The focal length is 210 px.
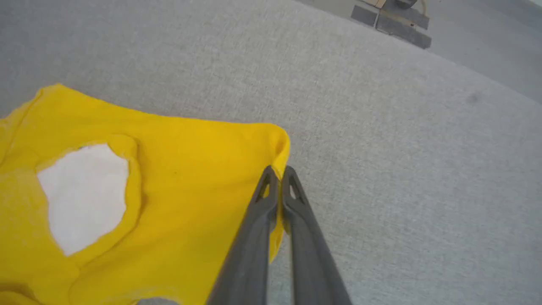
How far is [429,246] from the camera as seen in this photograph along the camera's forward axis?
15.8 centimetres

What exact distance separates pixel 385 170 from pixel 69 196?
0.742 feet

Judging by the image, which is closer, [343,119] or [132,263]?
[132,263]

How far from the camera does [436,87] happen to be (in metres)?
0.189

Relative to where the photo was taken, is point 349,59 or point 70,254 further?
point 349,59

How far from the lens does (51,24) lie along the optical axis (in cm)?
16.8

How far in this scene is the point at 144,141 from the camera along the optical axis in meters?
0.149

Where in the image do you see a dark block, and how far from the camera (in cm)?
(392, 23), 62.8 cm

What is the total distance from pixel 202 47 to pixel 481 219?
27.2 centimetres

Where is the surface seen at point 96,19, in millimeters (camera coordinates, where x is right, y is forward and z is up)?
(-150, 172, 113)

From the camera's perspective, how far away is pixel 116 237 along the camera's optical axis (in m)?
0.131

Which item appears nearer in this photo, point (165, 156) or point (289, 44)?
point (165, 156)

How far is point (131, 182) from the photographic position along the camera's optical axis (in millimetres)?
138

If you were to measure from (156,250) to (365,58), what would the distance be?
8.78 inches

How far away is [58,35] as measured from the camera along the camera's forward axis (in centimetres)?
16.6

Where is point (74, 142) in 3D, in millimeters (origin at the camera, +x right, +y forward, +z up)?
(-137, 142, 6)

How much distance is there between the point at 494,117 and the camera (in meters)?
0.189

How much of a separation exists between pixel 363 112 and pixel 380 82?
0.035m
